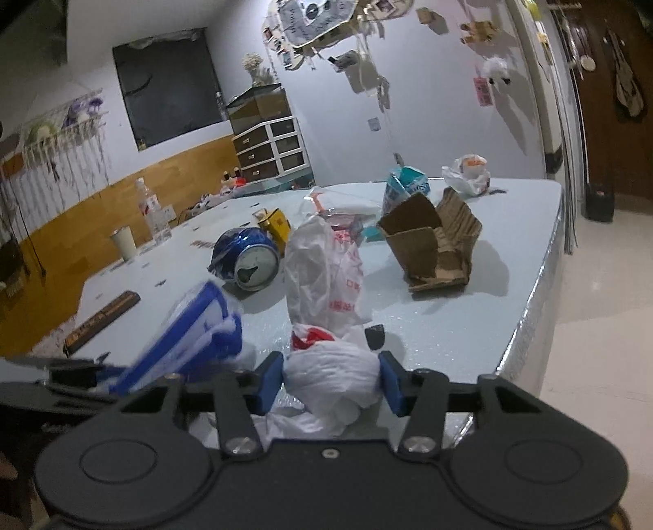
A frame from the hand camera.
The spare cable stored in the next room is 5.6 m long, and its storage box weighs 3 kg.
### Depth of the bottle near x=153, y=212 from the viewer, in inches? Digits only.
33.0

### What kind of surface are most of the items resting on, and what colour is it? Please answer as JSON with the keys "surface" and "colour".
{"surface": "table", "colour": "white"}

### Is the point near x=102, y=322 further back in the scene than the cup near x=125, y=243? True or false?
False

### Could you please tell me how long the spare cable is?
5.6 m

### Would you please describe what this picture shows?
A gripper with blue-tipped jaws is at a crumpled white plastic bag on a white table scattered with a can, torn cardboard, wrappers and other litter, in a room with decorated walls.

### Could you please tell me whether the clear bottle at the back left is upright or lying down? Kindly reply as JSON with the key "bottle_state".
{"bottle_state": "upright"}

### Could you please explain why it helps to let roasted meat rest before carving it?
Resting helps the meat hold on to more of its juices when it is cut.

